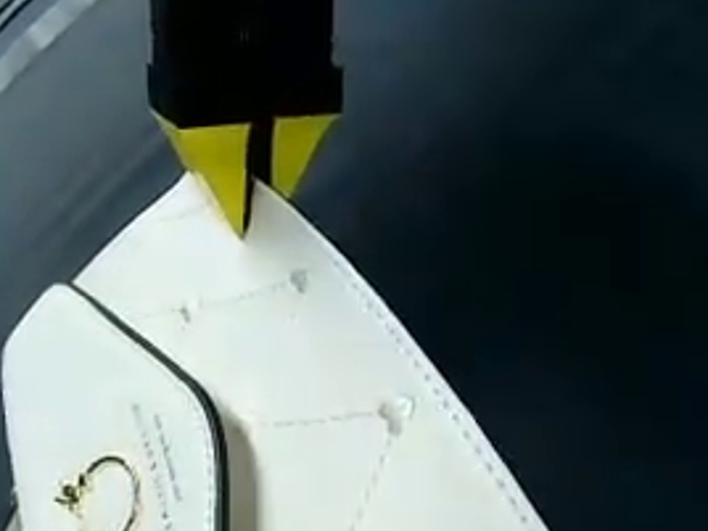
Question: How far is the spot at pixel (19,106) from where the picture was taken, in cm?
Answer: About 50.8 cm from the camera.

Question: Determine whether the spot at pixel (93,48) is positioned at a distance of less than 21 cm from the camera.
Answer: no

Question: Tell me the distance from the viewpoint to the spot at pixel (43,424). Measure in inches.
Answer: Roughly 6.2 in.

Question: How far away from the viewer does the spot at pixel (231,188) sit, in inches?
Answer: 6.3 in or so.

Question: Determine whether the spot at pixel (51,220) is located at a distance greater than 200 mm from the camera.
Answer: yes

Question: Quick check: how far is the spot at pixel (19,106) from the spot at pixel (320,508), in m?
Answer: Around 0.568 m.

